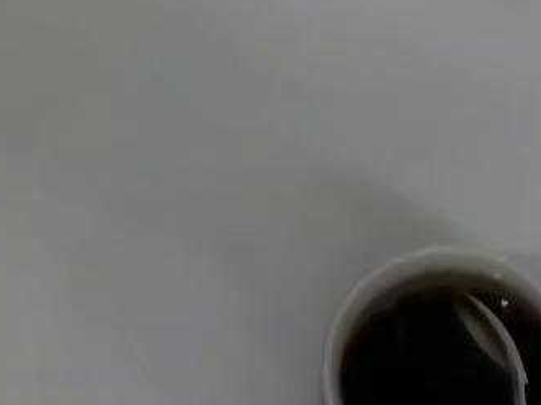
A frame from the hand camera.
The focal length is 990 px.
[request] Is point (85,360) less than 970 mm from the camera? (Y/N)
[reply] Y
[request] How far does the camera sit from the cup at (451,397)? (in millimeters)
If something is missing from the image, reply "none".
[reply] 336 mm
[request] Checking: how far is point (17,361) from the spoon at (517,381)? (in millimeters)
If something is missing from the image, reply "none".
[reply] 201 mm
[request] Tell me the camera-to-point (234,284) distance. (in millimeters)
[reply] 407 mm
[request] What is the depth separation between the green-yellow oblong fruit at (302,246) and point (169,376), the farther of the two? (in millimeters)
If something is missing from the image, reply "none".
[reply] none
